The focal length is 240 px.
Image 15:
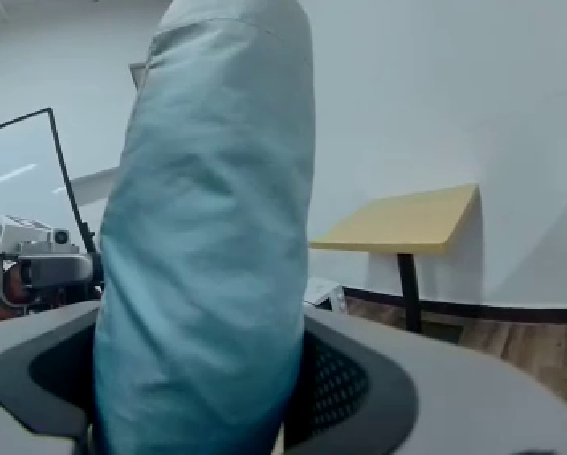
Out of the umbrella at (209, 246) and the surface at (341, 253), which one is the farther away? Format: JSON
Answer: {"value": "surface at (341, 253)"}
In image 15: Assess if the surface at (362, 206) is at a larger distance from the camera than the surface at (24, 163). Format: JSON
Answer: {"value": true}
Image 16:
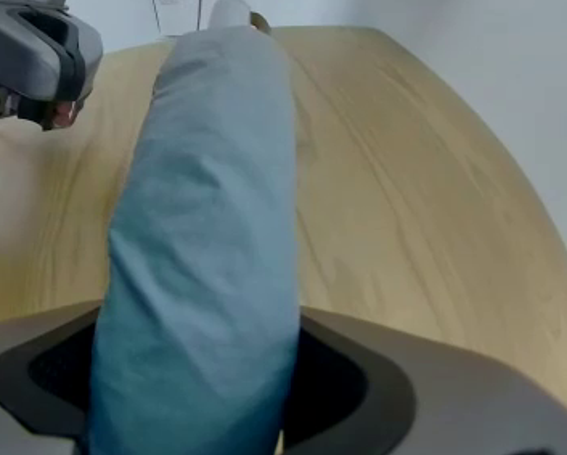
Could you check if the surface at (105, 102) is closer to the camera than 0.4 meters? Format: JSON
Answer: {"value": true}
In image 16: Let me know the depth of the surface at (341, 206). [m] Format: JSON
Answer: {"value_m": 0.181}
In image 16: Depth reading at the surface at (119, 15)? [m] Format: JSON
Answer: {"value_m": 0.598}
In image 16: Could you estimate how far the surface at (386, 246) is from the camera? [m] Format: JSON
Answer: {"value_m": 0.175}
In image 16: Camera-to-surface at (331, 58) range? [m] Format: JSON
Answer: {"value_m": 0.284}
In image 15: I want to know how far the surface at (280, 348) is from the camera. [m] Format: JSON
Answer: {"value_m": 0.081}
